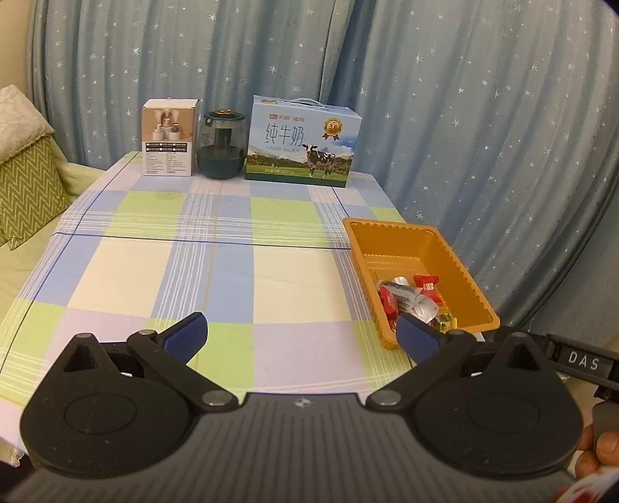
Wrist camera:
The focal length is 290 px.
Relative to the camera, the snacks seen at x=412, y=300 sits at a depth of 40 cm.
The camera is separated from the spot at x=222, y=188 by 66 cm.
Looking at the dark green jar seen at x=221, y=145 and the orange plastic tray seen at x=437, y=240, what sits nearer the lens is the orange plastic tray.
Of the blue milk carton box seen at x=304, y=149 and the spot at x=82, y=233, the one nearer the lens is the spot at x=82, y=233.
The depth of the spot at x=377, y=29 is 64 cm.
